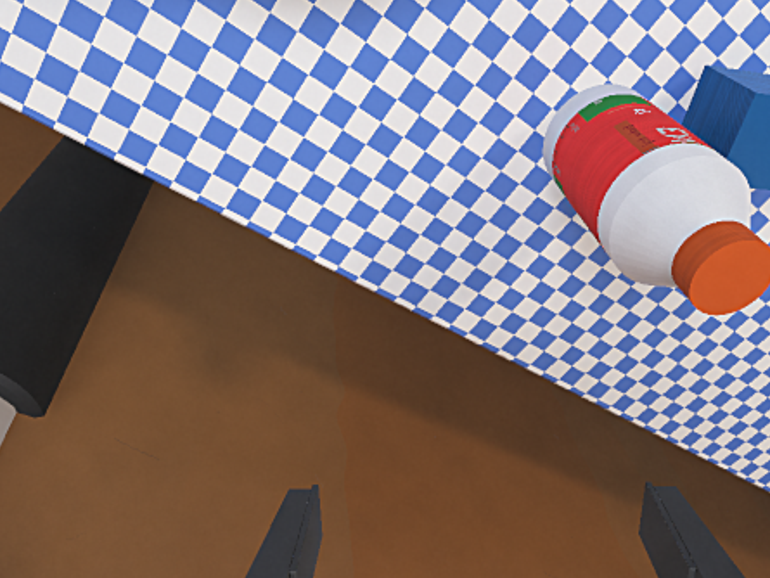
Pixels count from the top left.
Query: Quick check: fingertips to the bottle near (658, 199), along the approach axis, how far? Tell me briefly.
Result: Close to 4.5 inches.
Query: Looking at the gripper, is the bottle near (658, 199) off to its left or its right? Tell me briefly.
Result: Confirmed: right.
Query: Do I correct left or right to get aligned with the cube near (758, 123)? Tell me briefly.
Result: right
Query: For the TCP to reach the surface at (310, 166), what translation is needed in the TCP frame? Reply in plain English.
Result: Estimate: 2.5 inches to the left, 1.4 inches up and 7.5 inches forward.
